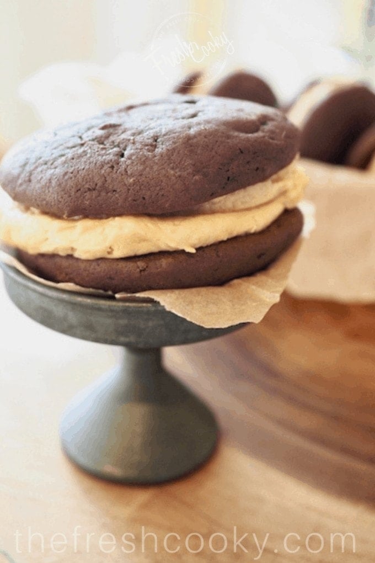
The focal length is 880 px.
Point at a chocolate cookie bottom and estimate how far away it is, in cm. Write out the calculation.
Position in the image: (175, 262)
Edges: (36, 274), (292, 242)
Span in the image = √((292 − 36)² + (274 − 242)²) = 258 px
Actual span ≈ 7.6 cm
Depth = focal length × actual span / span in the image = 880 × 7.6 / 258 = 25.9 cm
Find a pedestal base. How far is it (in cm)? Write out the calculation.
Position in the image: (138, 424)
Edges: (61, 423), (217, 425)
Span in the image = √((217 − 61)² + (425 − 423)²) = 156 px
Actual span ≈ 5.2 cm
Depth = focal length × actual span / span in the image = 880 × 5.2 / 156 = 29.3 cm
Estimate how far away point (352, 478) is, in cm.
28.4
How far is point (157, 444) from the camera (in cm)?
28.9
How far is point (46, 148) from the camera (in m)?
0.264
